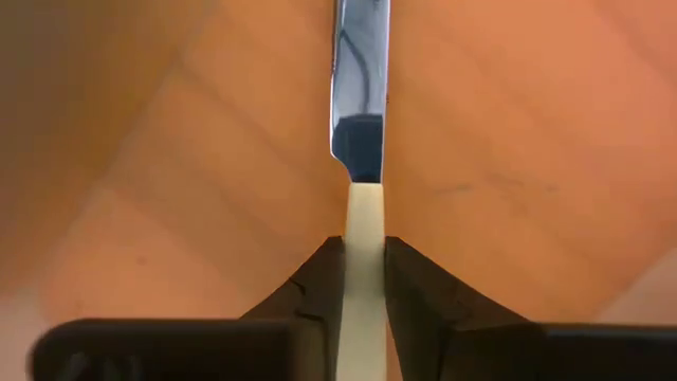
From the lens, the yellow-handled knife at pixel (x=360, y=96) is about 10 cm away.
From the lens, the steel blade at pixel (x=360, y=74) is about 10 cm away.
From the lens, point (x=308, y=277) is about 8 cm away.
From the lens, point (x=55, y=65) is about 11 cm away.
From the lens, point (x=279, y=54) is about 11 cm away.
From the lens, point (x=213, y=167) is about 11 cm away.
